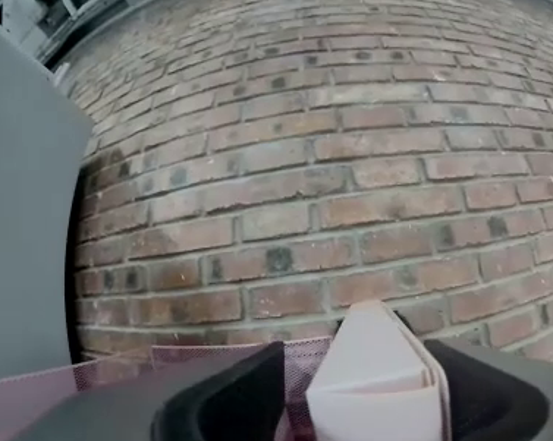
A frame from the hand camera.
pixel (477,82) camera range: 31.2 cm
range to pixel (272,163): 37.8 cm
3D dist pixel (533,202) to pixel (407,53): 42.4 cm
